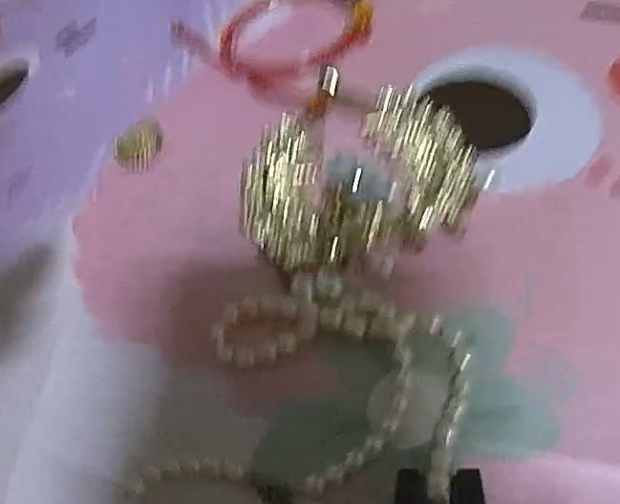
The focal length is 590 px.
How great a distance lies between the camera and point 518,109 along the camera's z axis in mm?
189

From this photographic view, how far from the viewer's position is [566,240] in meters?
0.159

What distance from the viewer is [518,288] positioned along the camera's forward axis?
0.509 ft

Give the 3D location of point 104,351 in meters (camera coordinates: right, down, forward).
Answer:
(-0.066, 0.029, 0.177)

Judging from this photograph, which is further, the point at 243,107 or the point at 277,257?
the point at 243,107

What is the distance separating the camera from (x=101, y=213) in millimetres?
207

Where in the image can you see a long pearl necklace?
[402,394]

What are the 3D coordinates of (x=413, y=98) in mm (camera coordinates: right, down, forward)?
(35, -55, 201)

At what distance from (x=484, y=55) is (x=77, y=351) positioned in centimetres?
17.7

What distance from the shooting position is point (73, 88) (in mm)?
256

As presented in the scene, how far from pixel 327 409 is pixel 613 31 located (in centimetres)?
18.5

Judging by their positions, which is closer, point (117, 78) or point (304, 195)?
point (304, 195)

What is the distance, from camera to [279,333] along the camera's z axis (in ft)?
0.540

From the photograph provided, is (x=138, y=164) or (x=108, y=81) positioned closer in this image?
(x=138, y=164)

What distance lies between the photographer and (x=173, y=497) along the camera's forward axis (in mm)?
147

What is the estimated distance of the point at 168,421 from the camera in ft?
0.523

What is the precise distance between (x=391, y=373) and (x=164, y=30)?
200mm

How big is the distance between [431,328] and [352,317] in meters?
0.022
